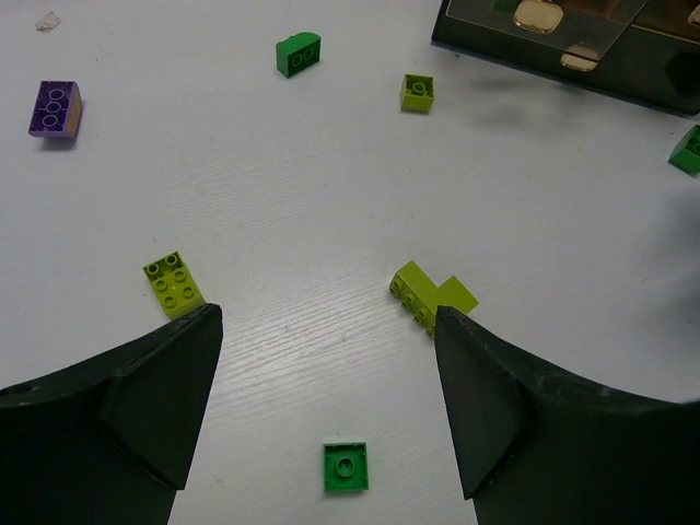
Sweeping the green lego at (173, 284) closer to the green brick at (346, 475): fingers go on which side of the green lego at (173, 284), left or right, in the camera view? Answer: Left.
If the green brick at (346, 475) tows the green lego at (173, 284) behind it, which way is the pair heading in the image, left or right? Answer: Right.
